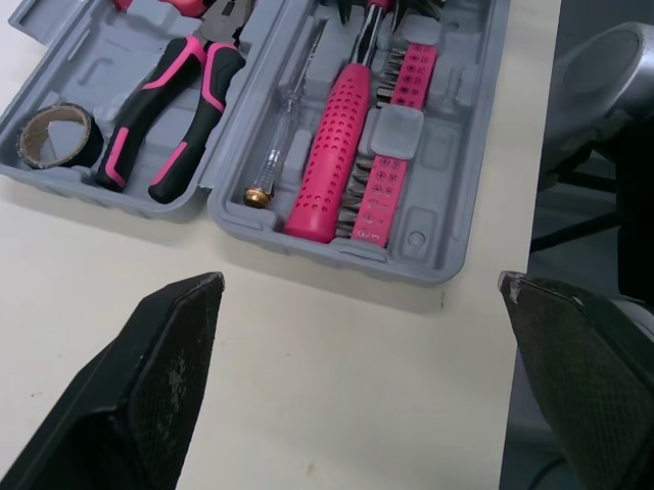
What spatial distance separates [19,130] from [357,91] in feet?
0.60

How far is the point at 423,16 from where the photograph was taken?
237 millimetres

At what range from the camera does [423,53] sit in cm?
22.2

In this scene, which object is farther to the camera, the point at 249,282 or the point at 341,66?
the point at 341,66

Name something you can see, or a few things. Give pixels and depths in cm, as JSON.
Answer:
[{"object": "tool case", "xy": [450, 195], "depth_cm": 20.0}]

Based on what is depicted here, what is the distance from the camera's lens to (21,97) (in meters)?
0.22

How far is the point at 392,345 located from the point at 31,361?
0.16 meters

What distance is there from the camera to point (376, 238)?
0.614 feet

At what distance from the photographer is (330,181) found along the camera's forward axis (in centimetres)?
19.3

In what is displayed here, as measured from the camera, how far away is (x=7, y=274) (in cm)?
19.5

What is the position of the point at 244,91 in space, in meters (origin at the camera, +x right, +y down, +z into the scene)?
(-0.047, -0.085, 0.218)

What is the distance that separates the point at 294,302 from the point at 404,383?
0.196 feet

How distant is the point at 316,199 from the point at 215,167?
0.179 ft

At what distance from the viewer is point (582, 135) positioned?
337 mm

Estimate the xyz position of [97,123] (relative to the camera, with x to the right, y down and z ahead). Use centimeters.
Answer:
(-12.8, -6.8, 21.9)

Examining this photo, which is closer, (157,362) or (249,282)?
(157,362)

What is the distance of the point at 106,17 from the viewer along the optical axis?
0.25 m

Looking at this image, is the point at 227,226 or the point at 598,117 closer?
the point at 227,226
